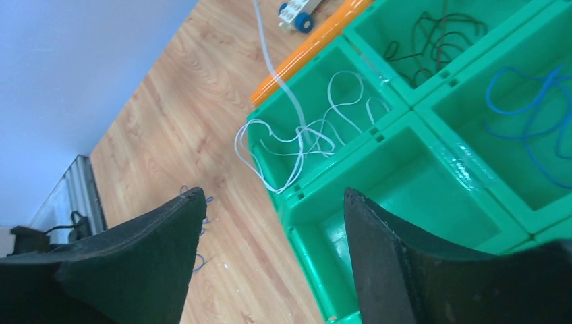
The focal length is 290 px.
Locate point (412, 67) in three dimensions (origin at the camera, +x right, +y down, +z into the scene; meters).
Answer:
(0.146, -0.104, 0.325)

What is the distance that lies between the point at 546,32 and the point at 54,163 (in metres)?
0.964

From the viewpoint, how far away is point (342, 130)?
356mm

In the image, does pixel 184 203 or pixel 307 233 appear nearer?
pixel 184 203

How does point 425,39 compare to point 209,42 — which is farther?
point 209,42

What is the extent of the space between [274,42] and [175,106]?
0.808 ft

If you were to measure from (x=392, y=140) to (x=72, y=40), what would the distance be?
69.4cm

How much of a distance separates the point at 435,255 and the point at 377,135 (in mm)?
201

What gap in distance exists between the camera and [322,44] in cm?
38.2

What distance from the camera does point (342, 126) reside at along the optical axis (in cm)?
35.8

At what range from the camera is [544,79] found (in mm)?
257

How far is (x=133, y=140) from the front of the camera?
63.8cm

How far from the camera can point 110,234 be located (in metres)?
0.087

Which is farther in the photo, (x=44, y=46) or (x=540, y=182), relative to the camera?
(x=44, y=46)

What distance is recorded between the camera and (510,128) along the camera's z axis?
0.264m

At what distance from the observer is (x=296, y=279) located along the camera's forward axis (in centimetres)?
34.0

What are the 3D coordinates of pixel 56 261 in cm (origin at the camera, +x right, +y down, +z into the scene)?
(-4.3, 1.9, 5.5)

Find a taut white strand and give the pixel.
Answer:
[287, 88]
